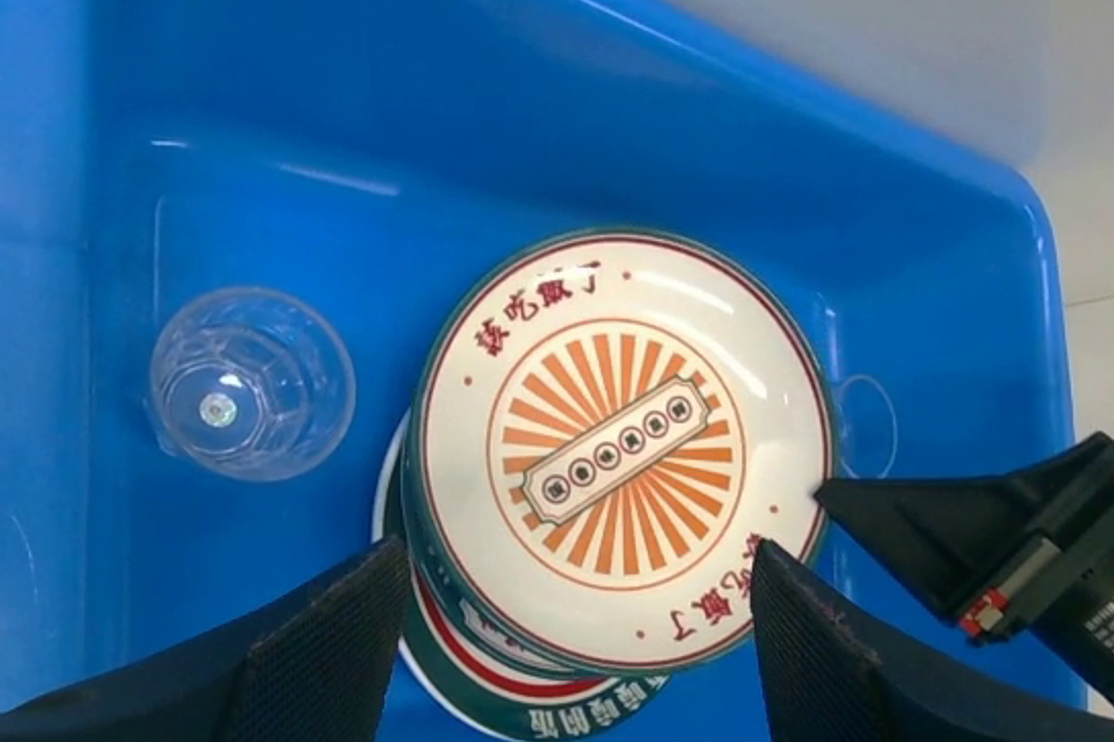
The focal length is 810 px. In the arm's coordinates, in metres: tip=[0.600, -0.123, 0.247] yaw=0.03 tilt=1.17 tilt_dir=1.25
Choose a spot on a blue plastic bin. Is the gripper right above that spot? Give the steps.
Blue plastic bin: pixel (346, 137)
Spot straight below the gripper: (249, 570)
Gap right in the image: about 0.016 m
Gap up in the image: about 0.178 m
Image right, in the arm's axes = (cos(yaw), sin(yaw)) = (cos(0.03), sin(0.03)) = (1.000, 0.030)
Image up, in the arm's axes = (-sin(yaw), cos(yaw)) = (-0.030, 1.000)
Move = gap right * image right + gap up * image up = 0.016 * (1.000, 0.030) + 0.178 * (-0.030, 1.000) = (0.011, 0.178) m
New position = tip + move = (0.600, -0.123) + (0.011, 0.178) = (0.611, 0.055) m
Distance to move = sqrt(0.011^2 + 0.178^2) = 0.178 m
Lined up (within 0.02 m)? 0.178 >= 0.02, so no
